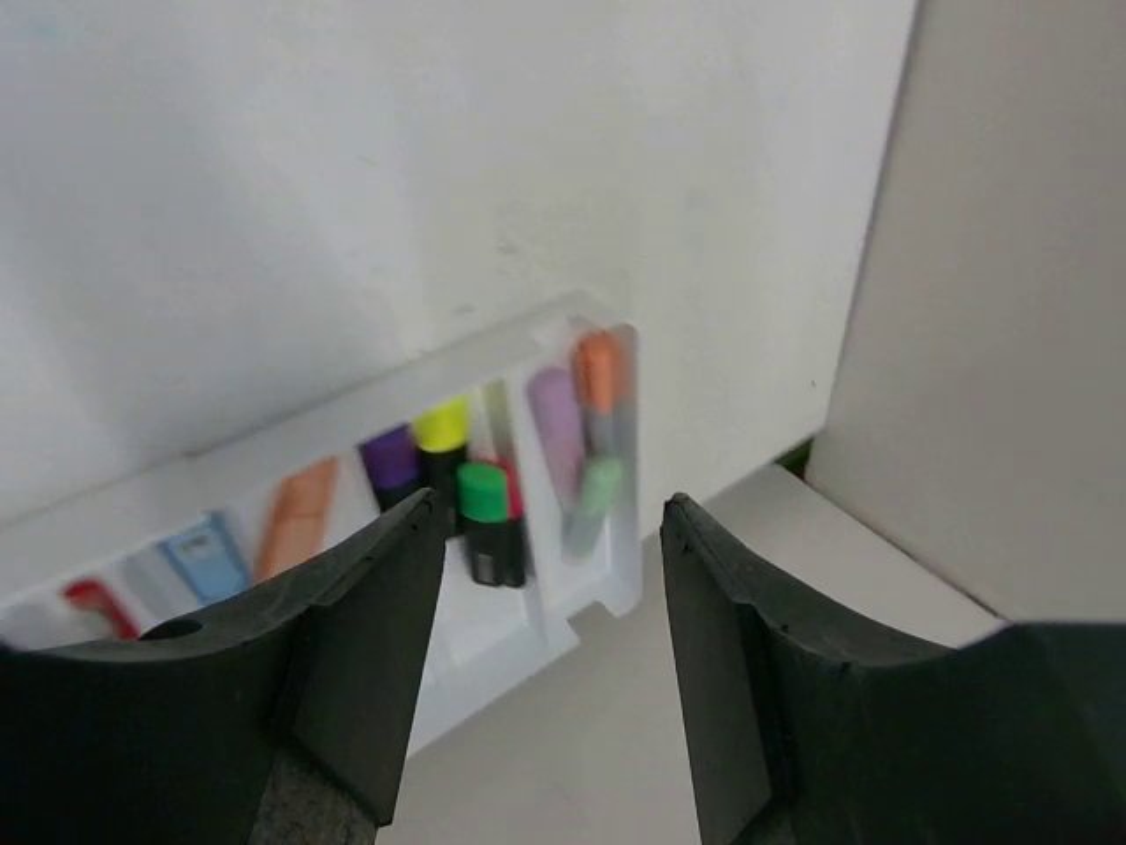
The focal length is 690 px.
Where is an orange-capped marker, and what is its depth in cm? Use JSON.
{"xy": [600, 368], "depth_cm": 39.0}
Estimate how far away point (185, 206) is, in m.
0.25
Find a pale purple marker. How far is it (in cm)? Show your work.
Pixel: (553, 396)
Opposite edges: (540, 442), (581, 433)
Apparent span = sqrt((581 - 540)^2 + (442 - 433)^2) = 42 px
Real span: about 2.5 cm
Depth = focal length * real span / apparent span = 690 * 2.5 / 42 = 41.1 cm
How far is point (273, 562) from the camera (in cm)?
33.8
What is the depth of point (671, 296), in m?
0.43
